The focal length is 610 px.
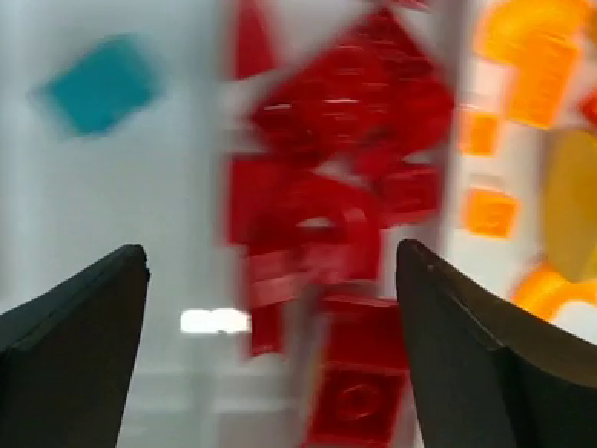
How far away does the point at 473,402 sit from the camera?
0.294ft

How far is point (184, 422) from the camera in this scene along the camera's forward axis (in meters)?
0.263

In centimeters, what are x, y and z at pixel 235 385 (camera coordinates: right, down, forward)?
(-2.7, 6.8, 26.1)

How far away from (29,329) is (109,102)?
4.30 inches

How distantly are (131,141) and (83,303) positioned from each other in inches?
5.08

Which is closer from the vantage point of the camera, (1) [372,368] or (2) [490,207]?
(1) [372,368]

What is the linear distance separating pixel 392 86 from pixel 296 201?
0.052m

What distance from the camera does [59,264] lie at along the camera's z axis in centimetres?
23.9

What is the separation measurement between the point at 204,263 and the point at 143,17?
0.096 meters

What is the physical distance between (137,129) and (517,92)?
14.1cm

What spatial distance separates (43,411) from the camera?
0.090 metres

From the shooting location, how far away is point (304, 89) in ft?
0.652

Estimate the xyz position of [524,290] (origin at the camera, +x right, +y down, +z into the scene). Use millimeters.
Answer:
(93, 27, 252)

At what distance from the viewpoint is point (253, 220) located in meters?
0.216

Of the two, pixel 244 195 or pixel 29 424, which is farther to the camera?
pixel 244 195

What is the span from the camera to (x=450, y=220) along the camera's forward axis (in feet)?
0.789

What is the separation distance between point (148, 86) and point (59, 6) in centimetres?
5.3

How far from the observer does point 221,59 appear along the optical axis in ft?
0.704

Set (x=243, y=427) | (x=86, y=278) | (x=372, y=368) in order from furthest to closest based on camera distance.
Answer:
(x=243, y=427) > (x=372, y=368) > (x=86, y=278)

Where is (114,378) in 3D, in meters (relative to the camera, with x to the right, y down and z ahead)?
(-0.037, 0.031, 0.125)

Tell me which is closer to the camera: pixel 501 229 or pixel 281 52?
pixel 281 52

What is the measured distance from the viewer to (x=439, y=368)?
109mm

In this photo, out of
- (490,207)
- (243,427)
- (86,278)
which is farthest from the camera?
(243,427)
